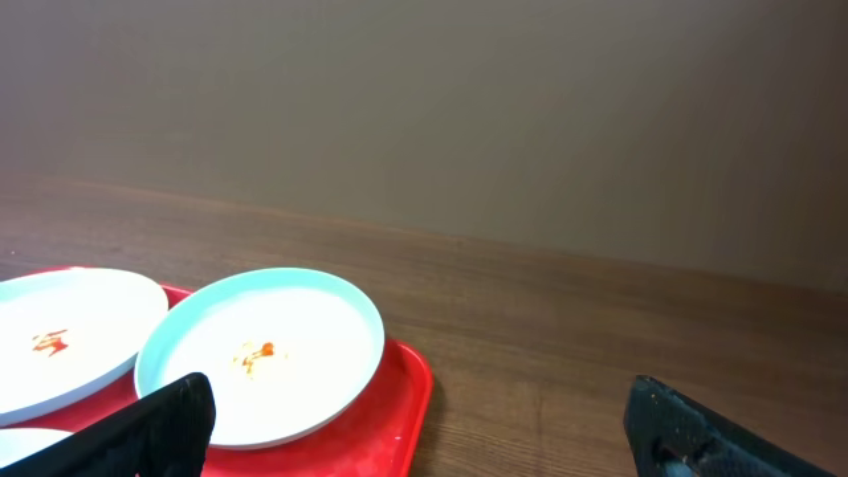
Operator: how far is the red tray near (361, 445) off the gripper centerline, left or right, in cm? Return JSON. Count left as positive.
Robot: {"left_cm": 4.2}
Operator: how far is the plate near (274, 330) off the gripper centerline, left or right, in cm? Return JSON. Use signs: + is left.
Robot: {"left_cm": 12.7}
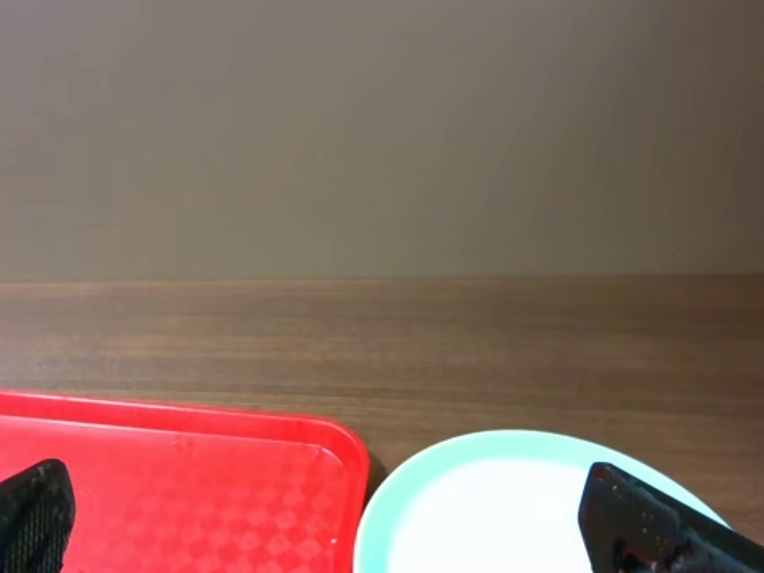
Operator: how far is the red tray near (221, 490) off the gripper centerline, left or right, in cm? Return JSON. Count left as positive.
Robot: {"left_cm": 6.9}
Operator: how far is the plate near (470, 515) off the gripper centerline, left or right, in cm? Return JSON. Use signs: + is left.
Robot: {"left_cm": -8.2}
